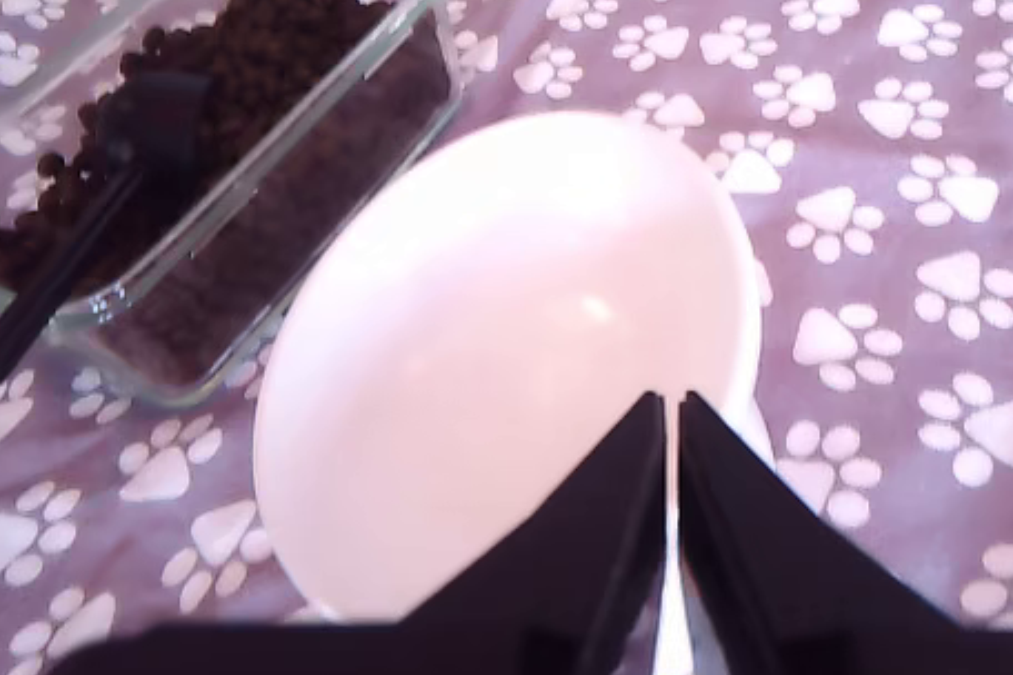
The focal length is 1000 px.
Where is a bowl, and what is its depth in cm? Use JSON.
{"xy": [554, 274], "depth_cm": 27.0}
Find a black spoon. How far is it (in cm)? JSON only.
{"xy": [147, 118], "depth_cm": 34.0}
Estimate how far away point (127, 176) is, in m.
0.321
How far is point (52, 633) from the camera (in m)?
0.277
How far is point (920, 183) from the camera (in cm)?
34.1
